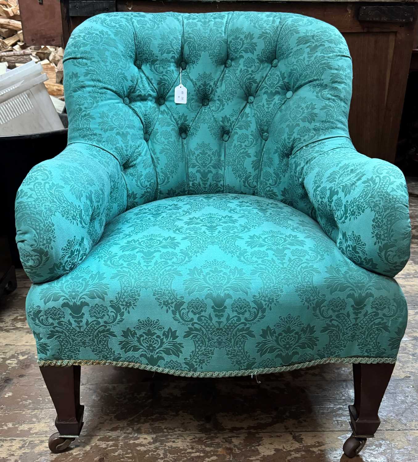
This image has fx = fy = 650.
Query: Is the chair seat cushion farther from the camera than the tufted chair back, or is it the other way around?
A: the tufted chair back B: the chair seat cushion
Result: A
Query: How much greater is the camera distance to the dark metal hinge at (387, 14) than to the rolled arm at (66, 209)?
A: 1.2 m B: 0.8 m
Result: B
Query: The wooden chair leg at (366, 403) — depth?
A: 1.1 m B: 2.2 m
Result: A
